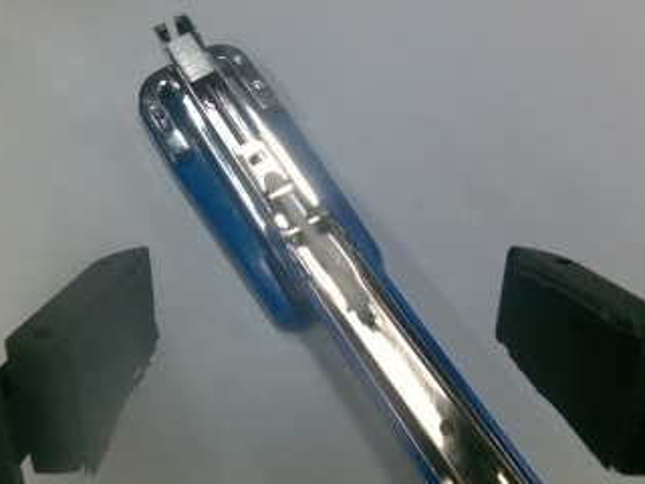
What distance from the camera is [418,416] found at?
0.13 m

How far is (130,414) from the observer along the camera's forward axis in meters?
0.15

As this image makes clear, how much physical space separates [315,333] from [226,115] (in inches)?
3.51

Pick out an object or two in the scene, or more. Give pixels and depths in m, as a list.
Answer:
- stapler [303, 226]: 0.148 m

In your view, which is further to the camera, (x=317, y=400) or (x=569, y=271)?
(x=317, y=400)

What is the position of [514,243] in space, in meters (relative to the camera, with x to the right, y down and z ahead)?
(0.076, 0.000, 0.181)

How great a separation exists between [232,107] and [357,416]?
0.12 m

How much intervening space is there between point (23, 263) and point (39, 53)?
0.12m

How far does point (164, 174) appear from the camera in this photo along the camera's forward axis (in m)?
0.19

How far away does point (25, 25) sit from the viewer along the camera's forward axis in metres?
0.22

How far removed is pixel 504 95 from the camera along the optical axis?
20.9 cm

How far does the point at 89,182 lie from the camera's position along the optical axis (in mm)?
187

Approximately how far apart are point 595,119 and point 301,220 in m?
0.15

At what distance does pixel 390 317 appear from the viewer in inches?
5.34

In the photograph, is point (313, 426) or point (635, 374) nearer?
point (635, 374)

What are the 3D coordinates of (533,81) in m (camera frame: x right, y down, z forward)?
(0.098, -0.075, 0.212)

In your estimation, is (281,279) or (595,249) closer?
(281,279)

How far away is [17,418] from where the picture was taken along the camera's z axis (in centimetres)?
6.2
